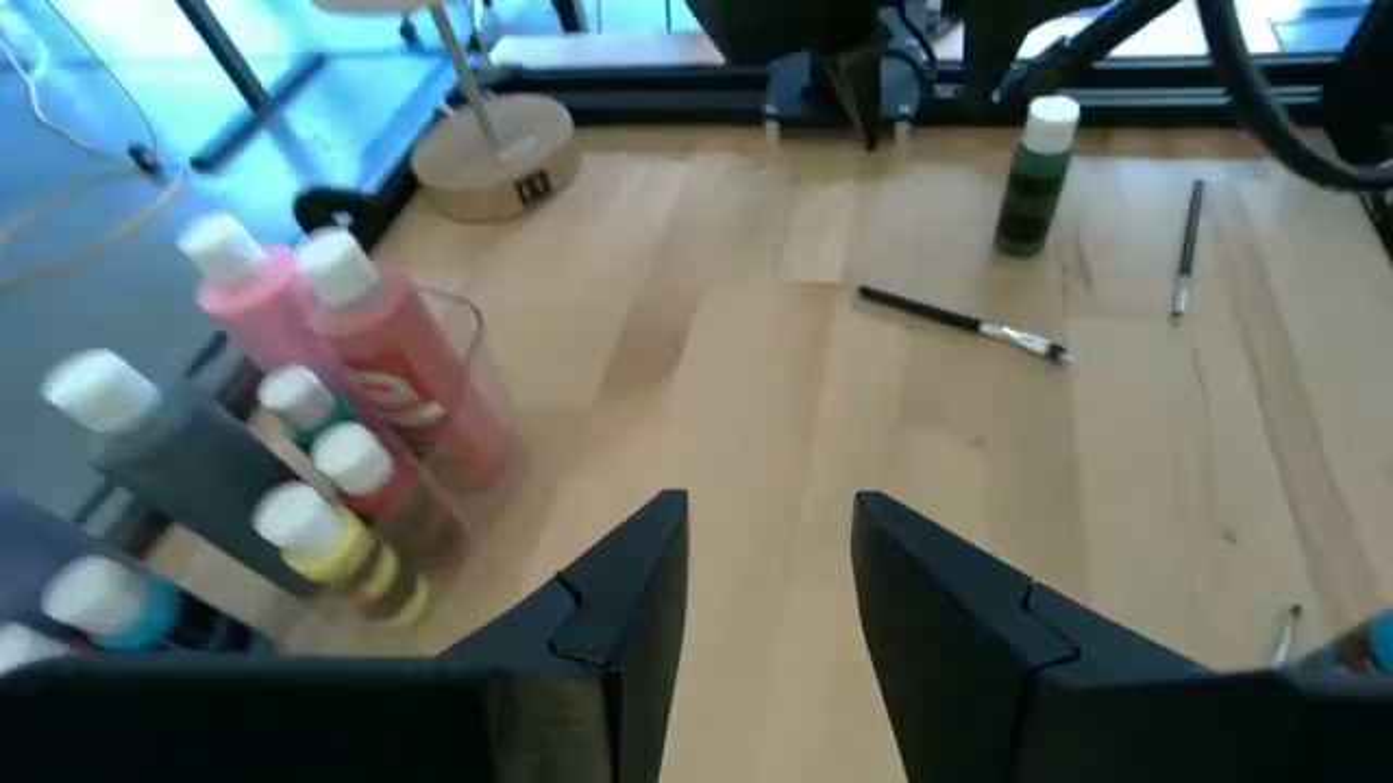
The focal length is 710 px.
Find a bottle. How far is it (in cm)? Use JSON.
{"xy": [177, 453], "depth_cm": 29.3}
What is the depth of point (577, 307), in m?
0.502
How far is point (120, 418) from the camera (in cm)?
28.0
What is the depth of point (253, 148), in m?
2.454
